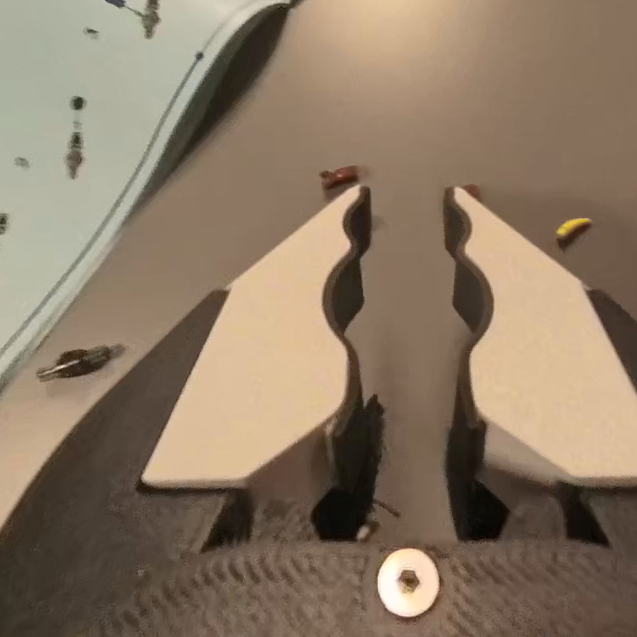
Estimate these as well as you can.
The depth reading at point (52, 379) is 20.1 cm.
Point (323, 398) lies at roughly 7.7 cm from the camera.
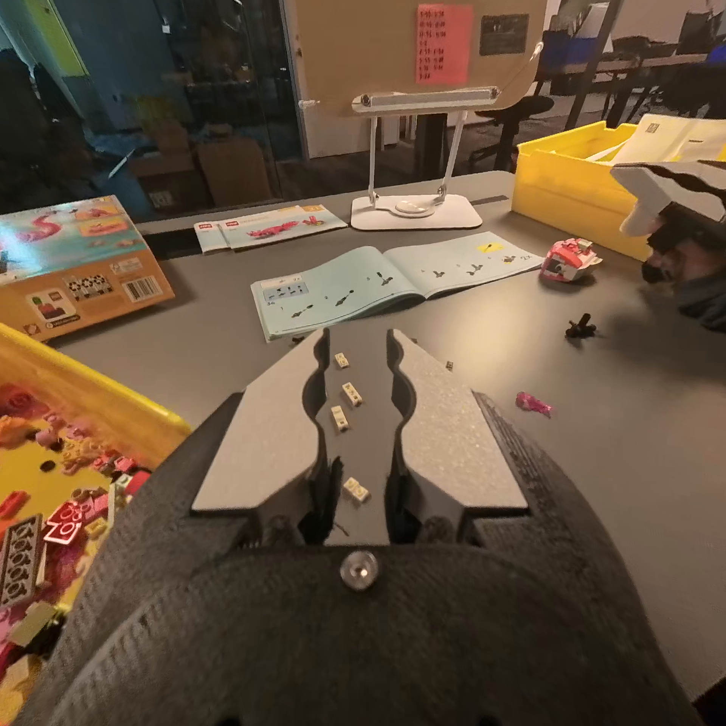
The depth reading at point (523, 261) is 42.6 cm.
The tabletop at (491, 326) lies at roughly 33.3 cm from the camera.
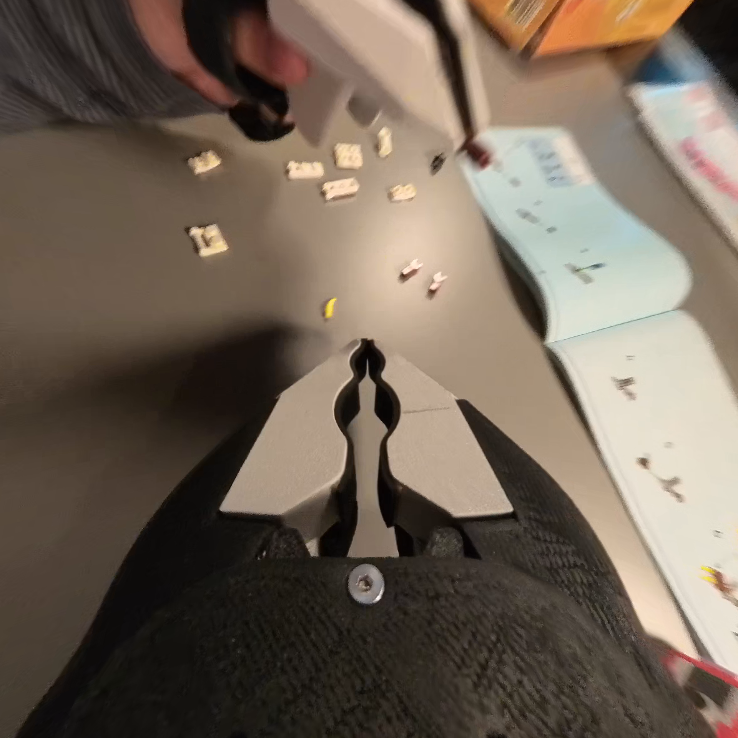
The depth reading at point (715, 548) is 17.7 cm.
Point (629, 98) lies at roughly 32.9 cm from the camera.
